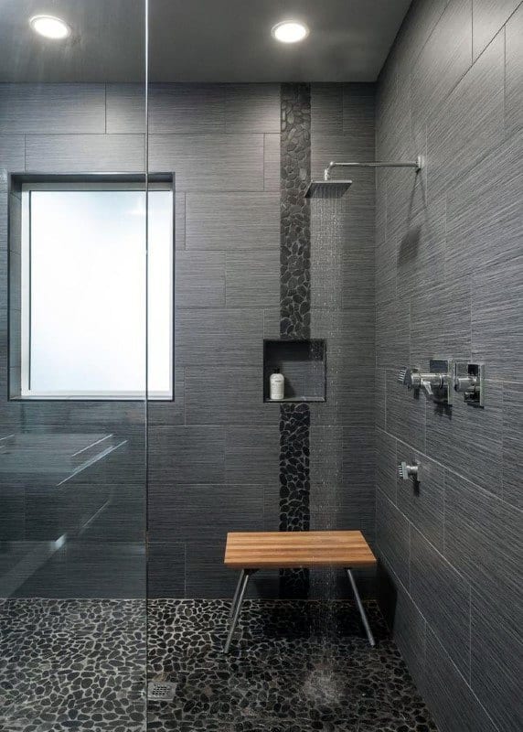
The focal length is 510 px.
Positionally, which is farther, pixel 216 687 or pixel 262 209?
pixel 262 209

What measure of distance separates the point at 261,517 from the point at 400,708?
1.08 metres

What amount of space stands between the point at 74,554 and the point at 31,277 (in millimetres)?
499

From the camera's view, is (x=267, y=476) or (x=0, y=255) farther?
(x=267, y=476)

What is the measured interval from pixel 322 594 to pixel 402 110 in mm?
2382

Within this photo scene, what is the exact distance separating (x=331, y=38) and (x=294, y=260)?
3.30 feet

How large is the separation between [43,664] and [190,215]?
2.23m

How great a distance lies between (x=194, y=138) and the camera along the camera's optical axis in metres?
2.68

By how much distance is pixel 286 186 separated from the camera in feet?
8.84

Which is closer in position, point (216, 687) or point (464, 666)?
point (464, 666)

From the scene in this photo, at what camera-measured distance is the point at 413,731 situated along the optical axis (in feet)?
5.83

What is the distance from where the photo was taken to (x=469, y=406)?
1561mm

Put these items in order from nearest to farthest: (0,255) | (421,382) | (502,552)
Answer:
(0,255) → (502,552) → (421,382)

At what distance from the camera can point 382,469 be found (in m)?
2.58

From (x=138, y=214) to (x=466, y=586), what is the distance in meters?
1.40

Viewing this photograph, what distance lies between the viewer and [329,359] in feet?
9.04

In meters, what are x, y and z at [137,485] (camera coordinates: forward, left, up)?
(1.06, 0.26, -0.25)

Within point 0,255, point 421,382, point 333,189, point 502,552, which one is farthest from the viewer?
point 333,189

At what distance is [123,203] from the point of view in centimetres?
96

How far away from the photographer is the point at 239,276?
8.85 feet

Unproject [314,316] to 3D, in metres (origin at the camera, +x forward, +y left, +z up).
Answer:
(2.72, -0.28, 0.26)

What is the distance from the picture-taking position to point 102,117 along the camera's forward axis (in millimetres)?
938

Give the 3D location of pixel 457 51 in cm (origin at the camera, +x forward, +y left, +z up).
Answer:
(161, -62, 99)
